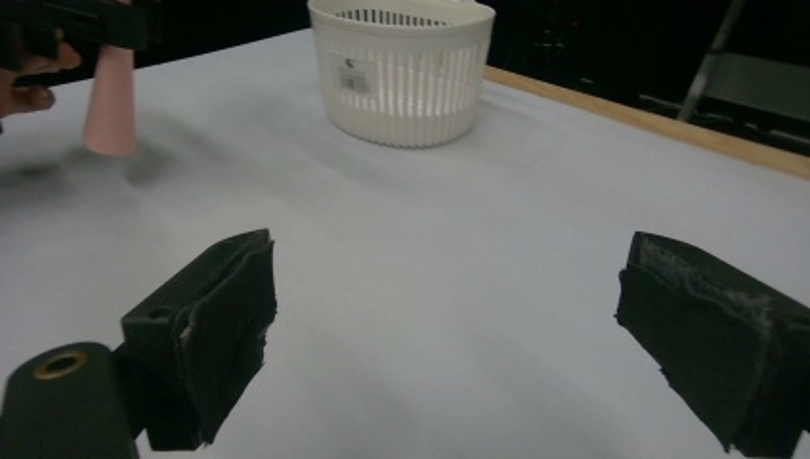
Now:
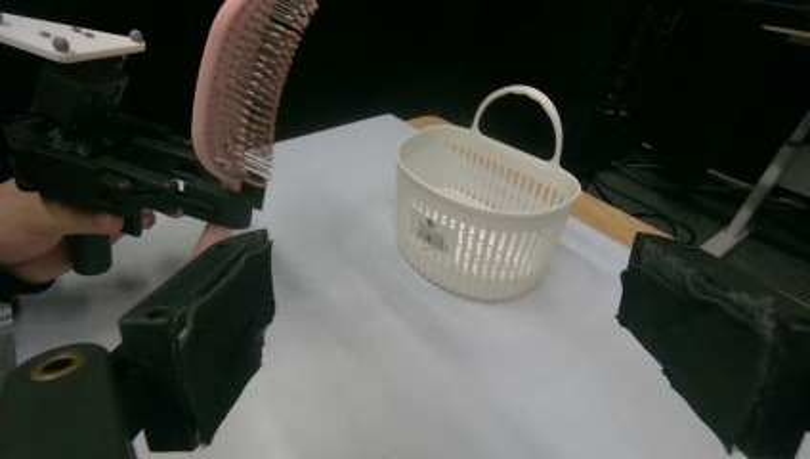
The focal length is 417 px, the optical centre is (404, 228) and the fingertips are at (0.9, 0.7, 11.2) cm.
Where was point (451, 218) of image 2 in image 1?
[368, 49]
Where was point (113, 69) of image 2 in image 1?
out of view
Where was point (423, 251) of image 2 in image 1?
[348, 102]
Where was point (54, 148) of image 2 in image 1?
out of view
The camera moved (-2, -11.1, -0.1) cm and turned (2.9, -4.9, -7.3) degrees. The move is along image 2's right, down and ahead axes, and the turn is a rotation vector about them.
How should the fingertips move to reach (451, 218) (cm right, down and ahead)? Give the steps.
Same point in image 1: (368, 49)
Lens distortion: small
Without the rotation = (368, 49) rotated by (-2.9, 4.9, 7.3) degrees = (425, 73)
Disparity in y = 73 - 218 = -145 px
Pixels from centre = 73 - 228 = -155 px
Depth = (focal length * move down - pixels from centre * move ahead) / disparity = (417 * (-11.1) - (-155) * (-0.1)) / (-145) = (-4628.7 - 15.5) / (-145) = -4644.2 / (-145) = 32.0 cm
Right of the camera = (x - centre x) * depth / focal length = (451 - 404) * 32.0 / 417 = 3.6 cm
Down from the camera = (y - centre y) * depth / focal length = (218 - 228) * 32.0 / 417 = -0.8 cm
Offset = (right, down, depth) - fingertips = (3.6, -0.8, 32.0) - (0.9, 0.7, 11.2) = (2.7, -1.5, 20.8) cm
Would closing now pinch that exact spot? no
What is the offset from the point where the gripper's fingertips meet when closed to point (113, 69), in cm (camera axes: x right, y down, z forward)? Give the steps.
Same point in image 1: out of view, so can't triangulate
Depth ~ 25.1 cm
Right of the camera ~ -17.7 cm
Down from the camera ~ -9.7 cm
Offset = (right, down, depth) - fingertips = (-17.7, -9.7, 25.1) - (0.9, 0.7, 11.2) = (-18.6, -10.4, 13.9) cm
Would closing now pinch that exact spot? no
